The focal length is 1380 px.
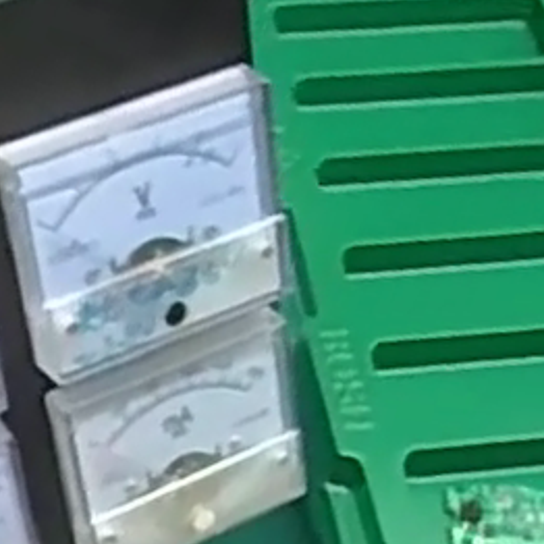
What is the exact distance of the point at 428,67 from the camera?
1.808ft

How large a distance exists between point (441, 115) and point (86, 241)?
0.832ft

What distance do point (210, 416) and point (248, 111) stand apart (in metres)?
0.08

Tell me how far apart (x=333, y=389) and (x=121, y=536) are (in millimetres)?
113

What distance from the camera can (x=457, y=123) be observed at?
0.54 m

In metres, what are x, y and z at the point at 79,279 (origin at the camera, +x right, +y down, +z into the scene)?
(-0.044, 0.002, 0.314)

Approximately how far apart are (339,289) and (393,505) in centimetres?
8.3

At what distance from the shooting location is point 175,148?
0.32m

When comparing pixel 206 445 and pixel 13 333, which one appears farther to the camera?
pixel 206 445

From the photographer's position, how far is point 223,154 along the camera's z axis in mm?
326

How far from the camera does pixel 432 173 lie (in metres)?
0.51

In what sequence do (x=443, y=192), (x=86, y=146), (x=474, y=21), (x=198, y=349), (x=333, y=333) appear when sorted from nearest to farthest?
(x=86, y=146) < (x=198, y=349) < (x=333, y=333) < (x=443, y=192) < (x=474, y=21)

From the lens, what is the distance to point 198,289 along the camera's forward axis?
0.33 m

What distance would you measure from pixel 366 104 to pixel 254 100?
216 millimetres

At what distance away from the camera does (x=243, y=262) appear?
331mm

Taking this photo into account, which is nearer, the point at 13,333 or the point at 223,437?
the point at 13,333

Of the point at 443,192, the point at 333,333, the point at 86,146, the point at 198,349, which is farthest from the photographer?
the point at 443,192

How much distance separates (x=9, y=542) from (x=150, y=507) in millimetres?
39

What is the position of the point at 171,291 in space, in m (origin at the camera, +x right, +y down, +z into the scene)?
(-0.023, 0.005, 0.322)

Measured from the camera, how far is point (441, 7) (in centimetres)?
57.7

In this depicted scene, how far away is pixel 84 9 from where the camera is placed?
0.30m

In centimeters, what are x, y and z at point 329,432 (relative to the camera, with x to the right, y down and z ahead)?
(1.8, 5.0, 43.0)
